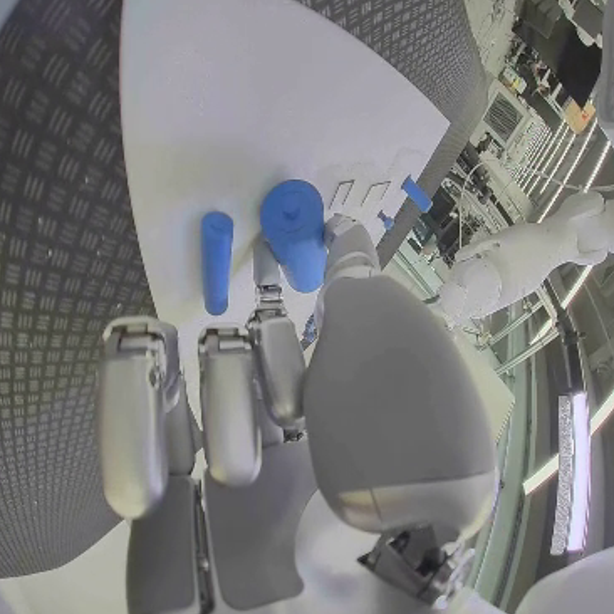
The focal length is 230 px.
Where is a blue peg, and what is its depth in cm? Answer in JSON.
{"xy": [218, 259], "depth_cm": 9.3}
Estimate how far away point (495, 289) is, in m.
0.327
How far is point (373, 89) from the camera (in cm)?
11.4
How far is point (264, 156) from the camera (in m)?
0.096
